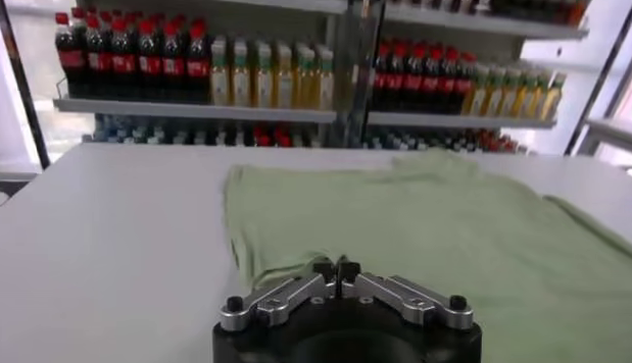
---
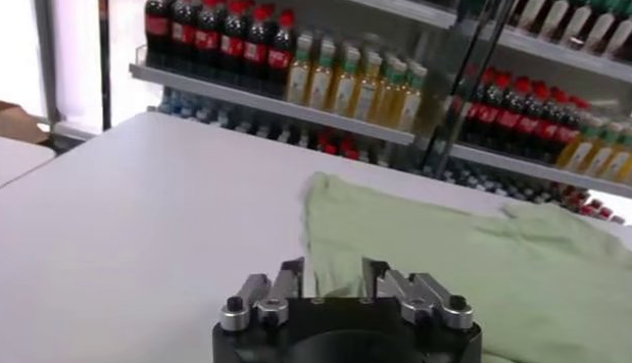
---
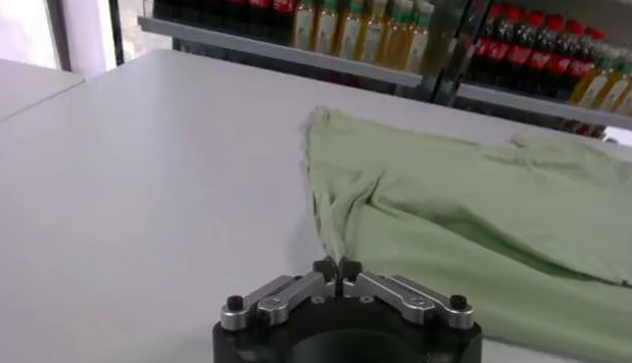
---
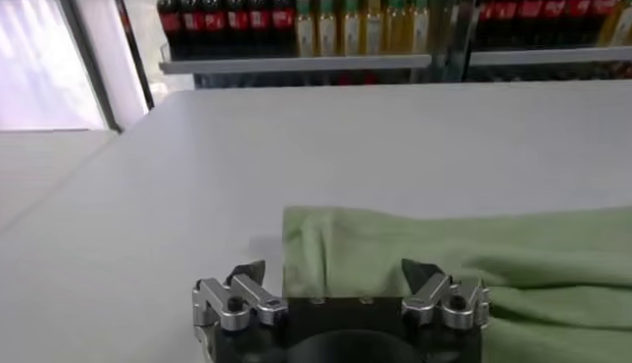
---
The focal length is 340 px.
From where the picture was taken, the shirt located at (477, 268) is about 25.4 centimetres away.
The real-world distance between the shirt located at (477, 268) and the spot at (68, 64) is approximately 219.6 centimetres.
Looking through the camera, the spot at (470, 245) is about 26.9 centimetres away.
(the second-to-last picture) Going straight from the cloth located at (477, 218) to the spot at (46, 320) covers 32.5 centimetres.
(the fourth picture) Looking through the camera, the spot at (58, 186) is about 37.1 centimetres away.
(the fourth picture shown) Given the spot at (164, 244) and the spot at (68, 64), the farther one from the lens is the spot at (68, 64).
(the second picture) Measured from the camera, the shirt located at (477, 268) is 37.8 centimetres away.
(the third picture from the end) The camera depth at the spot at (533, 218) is 52.2 centimetres.
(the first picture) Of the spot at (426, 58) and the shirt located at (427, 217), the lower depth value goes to the shirt located at (427, 217).
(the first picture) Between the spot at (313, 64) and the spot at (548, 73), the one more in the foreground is the spot at (313, 64).
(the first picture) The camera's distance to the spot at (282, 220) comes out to 45.9 centimetres.
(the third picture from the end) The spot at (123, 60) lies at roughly 148.7 centimetres from the camera.
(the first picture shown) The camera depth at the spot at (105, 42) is 99.0 centimetres.
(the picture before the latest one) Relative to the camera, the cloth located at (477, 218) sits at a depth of 31.2 centimetres.
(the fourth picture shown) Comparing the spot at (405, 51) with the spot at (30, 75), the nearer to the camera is the spot at (405, 51).
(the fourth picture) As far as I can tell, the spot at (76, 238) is 30.1 centimetres from the camera.
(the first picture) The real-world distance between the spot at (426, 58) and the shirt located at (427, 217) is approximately 93.8 centimetres.
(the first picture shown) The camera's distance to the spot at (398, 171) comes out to 64.0 centimetres.
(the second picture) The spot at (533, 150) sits 114.6 centimetres from the camera.
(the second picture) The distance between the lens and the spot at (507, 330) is 29.9 centimetres.
